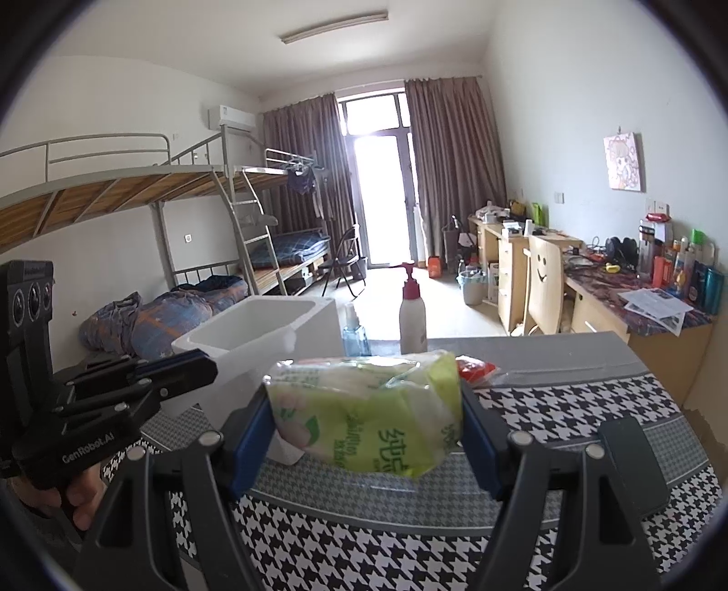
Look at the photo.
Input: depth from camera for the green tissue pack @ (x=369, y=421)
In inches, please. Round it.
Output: 4 in
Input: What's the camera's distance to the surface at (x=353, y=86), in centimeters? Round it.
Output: 302 cm
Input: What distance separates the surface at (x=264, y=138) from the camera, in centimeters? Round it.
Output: 355 cm
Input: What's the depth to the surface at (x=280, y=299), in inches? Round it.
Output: 16 in
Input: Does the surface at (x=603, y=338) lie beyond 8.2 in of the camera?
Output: Yes
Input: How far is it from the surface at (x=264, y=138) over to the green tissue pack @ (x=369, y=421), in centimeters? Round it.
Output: 466 cm
